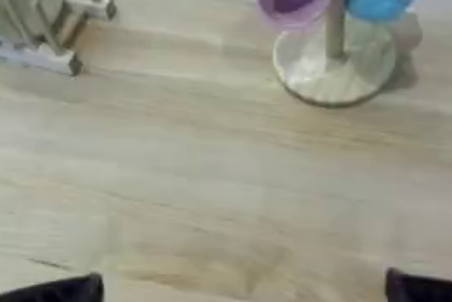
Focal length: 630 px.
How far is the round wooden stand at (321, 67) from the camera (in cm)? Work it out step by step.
True size ~ 9.5 cm
Opposite edges: (280, 77), (395, 51)
Size in the image = sqrt((395 - 280)**2 + (77 - 51)**2) = 118 px
Distance = focal length * true size / size in the image = 630 * 9.5 / 118 = 50.7 cm
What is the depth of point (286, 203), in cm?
47.0
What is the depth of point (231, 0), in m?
0.570
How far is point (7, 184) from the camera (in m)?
0.503
